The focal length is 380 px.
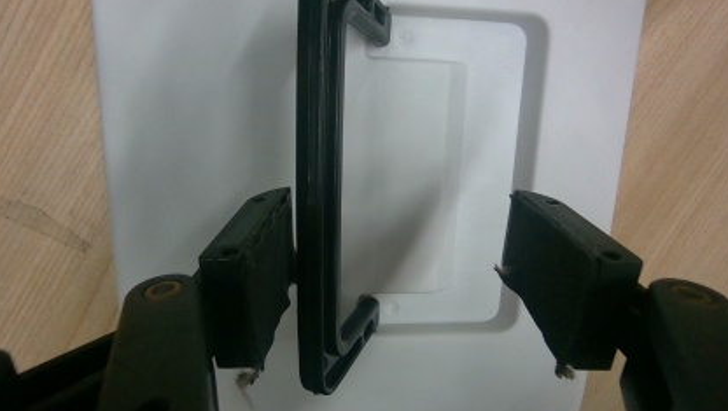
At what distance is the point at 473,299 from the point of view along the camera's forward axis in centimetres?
14.7

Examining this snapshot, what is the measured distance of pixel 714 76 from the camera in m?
0.156

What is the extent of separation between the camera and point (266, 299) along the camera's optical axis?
8.0 centimetres

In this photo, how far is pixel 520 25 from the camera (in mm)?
129

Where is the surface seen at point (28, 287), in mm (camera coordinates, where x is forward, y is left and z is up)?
(153, 135, -33)

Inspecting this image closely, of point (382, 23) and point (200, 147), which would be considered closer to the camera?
point (382, 23)

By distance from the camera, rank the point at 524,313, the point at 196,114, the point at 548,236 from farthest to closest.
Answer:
1. the point at 524,313
2. the point at 196,114
3. the point at 548,236

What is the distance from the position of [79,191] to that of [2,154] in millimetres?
29

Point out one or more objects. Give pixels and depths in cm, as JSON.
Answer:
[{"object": "black handle", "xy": [321, 196], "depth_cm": 7.7}, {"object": "lid", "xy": [170, 126], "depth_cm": 12.3}]

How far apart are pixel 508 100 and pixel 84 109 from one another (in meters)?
0.156

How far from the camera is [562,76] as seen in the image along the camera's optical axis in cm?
13.1

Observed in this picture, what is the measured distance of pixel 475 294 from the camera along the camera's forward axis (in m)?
0.146

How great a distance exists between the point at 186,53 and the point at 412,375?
14.0 cm

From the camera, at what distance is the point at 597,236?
0.246ft

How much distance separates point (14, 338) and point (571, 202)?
22.7 centimetres

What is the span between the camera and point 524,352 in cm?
14.9

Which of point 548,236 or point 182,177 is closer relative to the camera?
point 548,236

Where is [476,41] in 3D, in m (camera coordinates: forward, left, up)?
(0.130, -0.039, 0.057)
